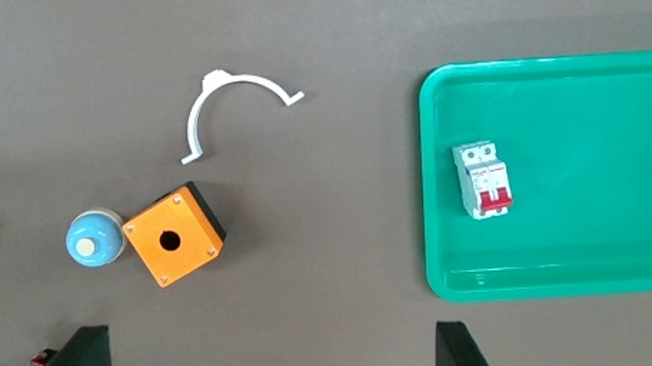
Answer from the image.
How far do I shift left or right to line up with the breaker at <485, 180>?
19 centimeters right

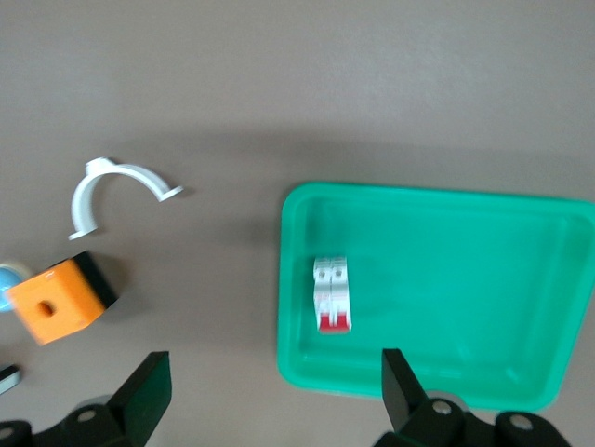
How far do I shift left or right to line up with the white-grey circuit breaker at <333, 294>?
5 centimeters right

